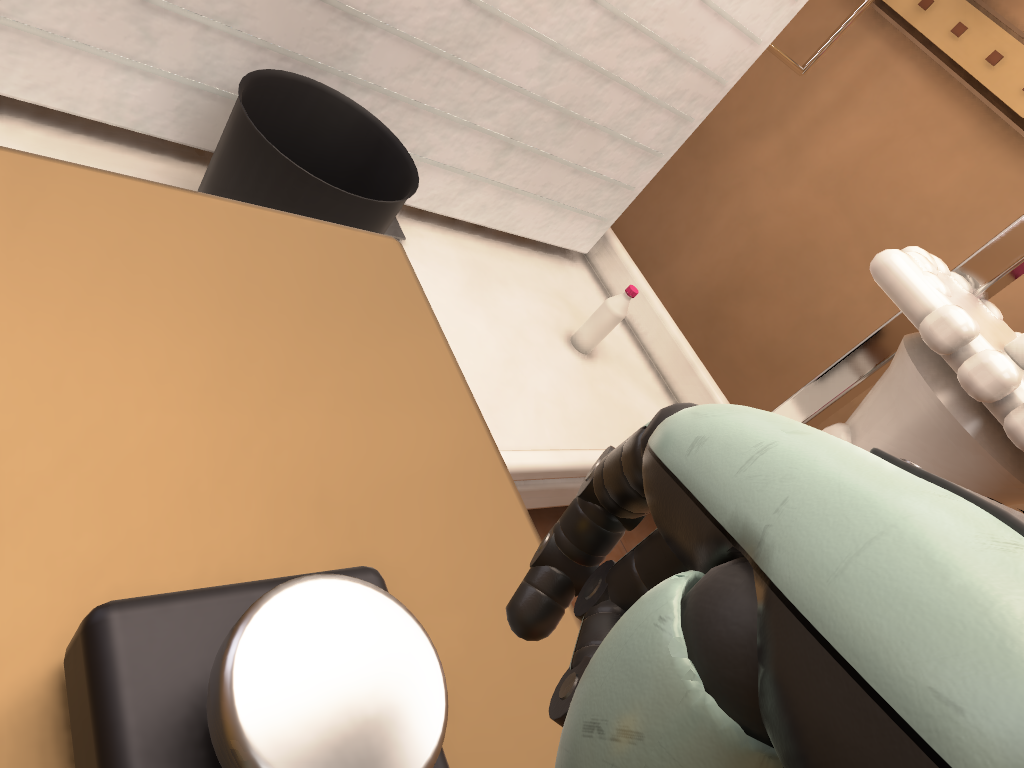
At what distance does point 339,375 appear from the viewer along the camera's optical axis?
0.372m

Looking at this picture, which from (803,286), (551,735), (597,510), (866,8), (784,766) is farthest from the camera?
(803,286)

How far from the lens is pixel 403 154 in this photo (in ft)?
4.589

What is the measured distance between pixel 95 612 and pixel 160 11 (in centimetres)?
129.8

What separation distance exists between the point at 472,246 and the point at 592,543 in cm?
181.0

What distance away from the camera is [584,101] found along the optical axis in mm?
1747

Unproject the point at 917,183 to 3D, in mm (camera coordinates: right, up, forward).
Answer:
(1177, 582, 2126)

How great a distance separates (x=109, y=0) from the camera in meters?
1.166

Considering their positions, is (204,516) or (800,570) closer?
(800,570)

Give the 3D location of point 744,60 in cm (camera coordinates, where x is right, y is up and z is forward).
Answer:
(58.9, 82.0, 185.5)

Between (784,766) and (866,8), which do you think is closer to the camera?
(784,766)

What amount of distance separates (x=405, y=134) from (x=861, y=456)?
1.640 meters

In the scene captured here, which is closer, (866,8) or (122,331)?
(122,331)

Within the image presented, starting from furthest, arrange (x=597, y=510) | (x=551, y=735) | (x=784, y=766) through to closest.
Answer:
(x=551, y=735)
(x=597, y=510)
(x=784, y=766)

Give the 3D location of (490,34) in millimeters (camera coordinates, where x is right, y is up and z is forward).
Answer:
(-44, 714, 1497)

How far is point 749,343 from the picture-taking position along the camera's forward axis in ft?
8.132

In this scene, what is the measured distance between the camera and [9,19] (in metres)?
1.129

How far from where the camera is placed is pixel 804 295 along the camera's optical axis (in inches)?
92.52

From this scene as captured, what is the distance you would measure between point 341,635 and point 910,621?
0.169 m

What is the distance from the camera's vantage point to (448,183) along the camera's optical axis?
178.0 centimetres

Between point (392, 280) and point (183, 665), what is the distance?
0.941ft

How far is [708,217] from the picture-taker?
2.619m

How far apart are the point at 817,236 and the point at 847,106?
15.97 inches
